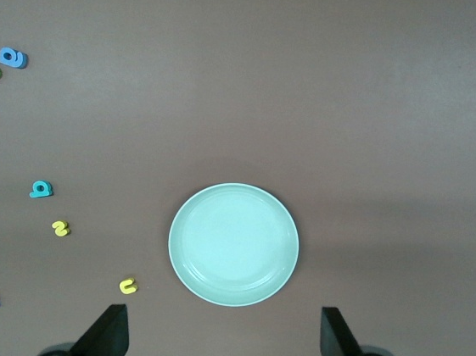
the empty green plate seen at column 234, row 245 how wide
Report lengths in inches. 7.8in
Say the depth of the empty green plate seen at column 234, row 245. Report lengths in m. 0.520m
